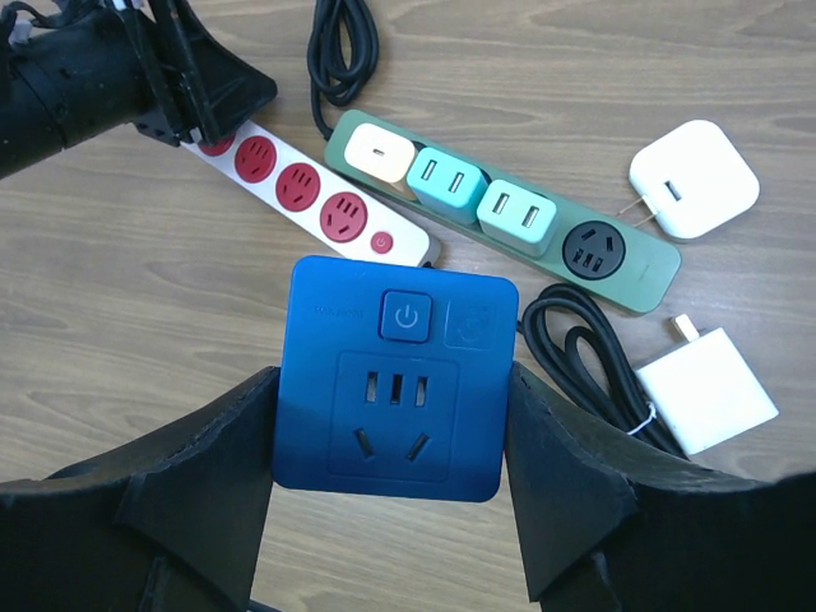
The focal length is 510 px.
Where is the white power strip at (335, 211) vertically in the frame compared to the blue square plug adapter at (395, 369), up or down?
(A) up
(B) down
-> (A) up
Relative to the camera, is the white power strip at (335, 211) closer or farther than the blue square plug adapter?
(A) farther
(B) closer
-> (A) farther
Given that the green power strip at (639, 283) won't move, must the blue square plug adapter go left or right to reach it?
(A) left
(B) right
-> (B) right
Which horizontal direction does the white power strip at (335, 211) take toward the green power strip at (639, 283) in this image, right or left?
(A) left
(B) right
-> (B) right
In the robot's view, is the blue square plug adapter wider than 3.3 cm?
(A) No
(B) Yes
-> (B) Yes
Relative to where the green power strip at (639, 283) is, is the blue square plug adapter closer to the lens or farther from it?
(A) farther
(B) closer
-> (B) closer
